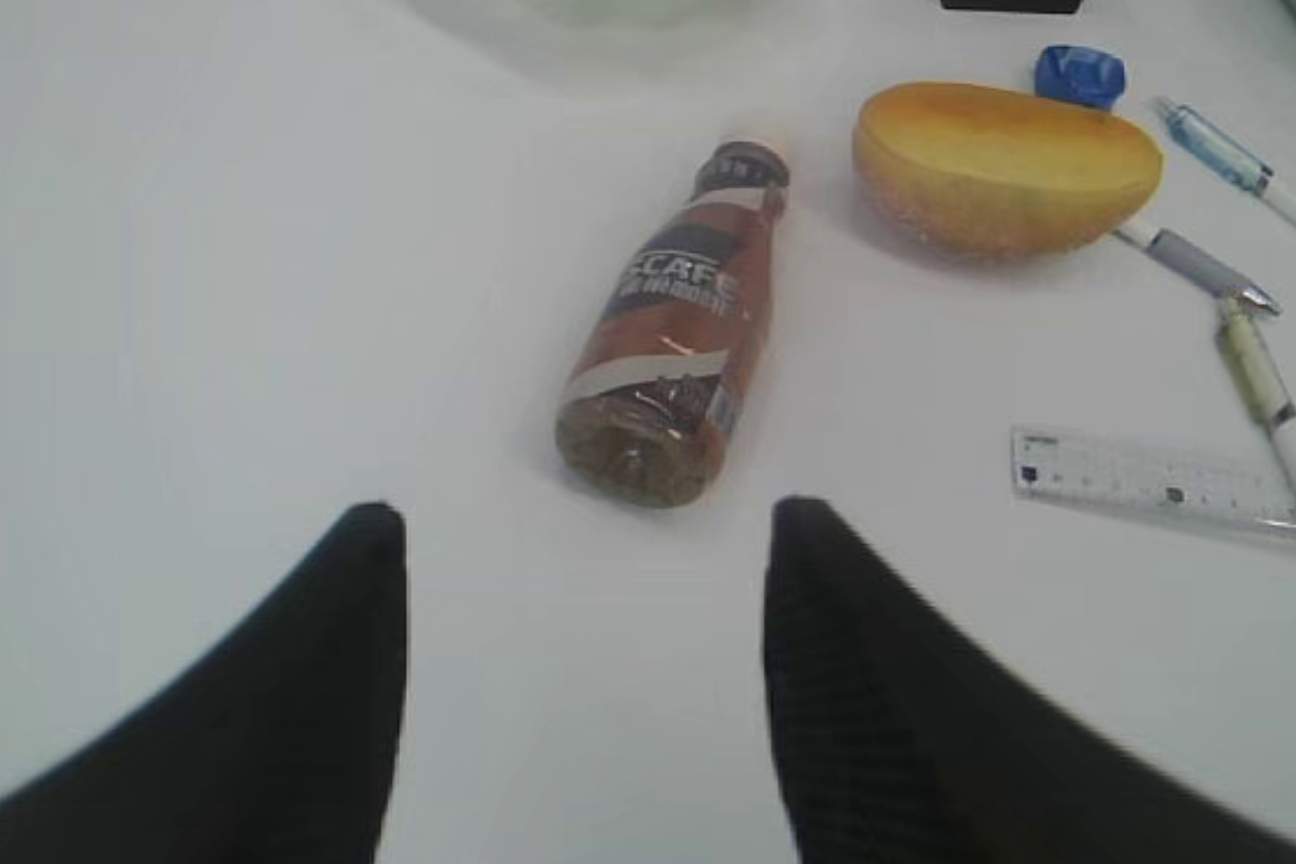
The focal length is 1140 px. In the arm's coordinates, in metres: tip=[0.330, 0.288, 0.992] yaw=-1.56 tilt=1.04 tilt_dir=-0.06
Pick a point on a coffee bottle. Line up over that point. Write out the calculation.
Coffee bottle: pixel (674, 351)
Spot straight below the gripper: below the image
Gap right in the image ≈ 0.054 m
Gap up in the image ≈ 0.157 m
Image right, in the arm's axes = (cos(yaw), sin(yaw)) = (cos(-1.56), sin(-1.56)) = (0.011, -1.000)
Image up, in the arm's axes = (-sin(yaw), cos(yaw)) = (1.000, 0.011)
Move = gap right · image right + gap up · image up = 0.054 · (0.011, -1.000) + 0.157 · (1.000, 0.011) = (0.158, -0.052) m
Target = tip + move = (0.330, 0.288) + (0.158, -0.052) = (0.488, 0.236) m
Distance to move = √(0.158² + (-0.052)²) = 0.166 m
Lined up before moving (within 0.02 m)? 0.166 ≥ 0.02, so no
